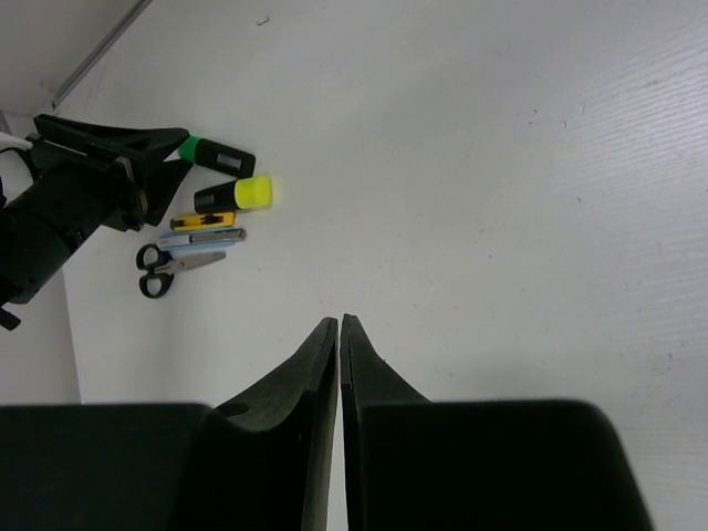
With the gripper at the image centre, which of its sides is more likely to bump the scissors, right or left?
left

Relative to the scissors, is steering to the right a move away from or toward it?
away from

